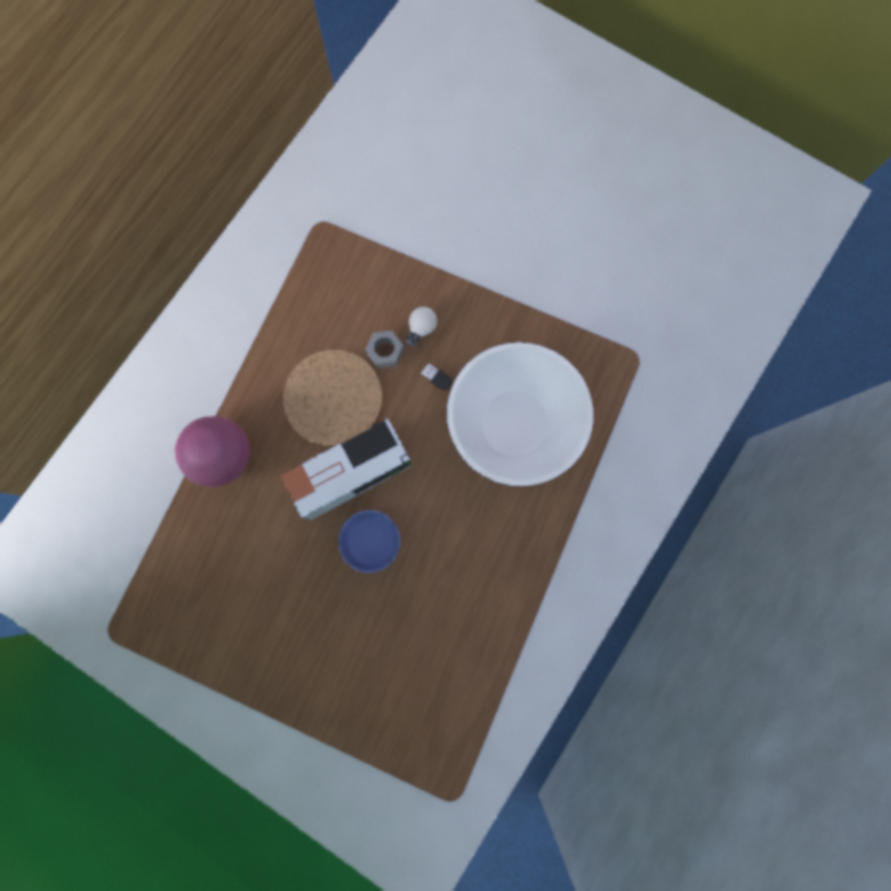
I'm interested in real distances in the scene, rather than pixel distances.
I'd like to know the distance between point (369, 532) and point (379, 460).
approximately 7.6 cm
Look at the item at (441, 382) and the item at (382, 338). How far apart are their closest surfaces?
approximately 2.6 cm
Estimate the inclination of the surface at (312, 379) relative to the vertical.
approximately 90°
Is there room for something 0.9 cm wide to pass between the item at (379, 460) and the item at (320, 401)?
no
